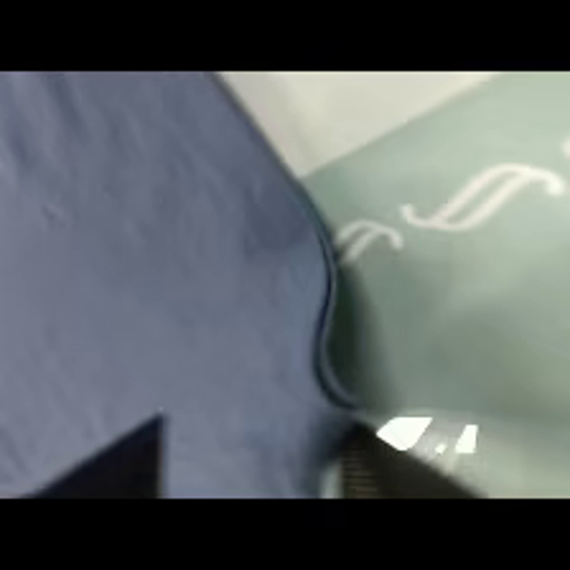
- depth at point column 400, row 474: 14.4 centimetres
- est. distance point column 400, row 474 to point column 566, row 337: 5.0 centimetres
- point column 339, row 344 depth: 16.9 centimetres
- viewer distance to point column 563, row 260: 12.1 centimetres
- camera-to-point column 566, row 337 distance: 12.8 centimetres
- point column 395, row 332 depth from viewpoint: 15.4 centimetres
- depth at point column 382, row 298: 15.1 centimetres
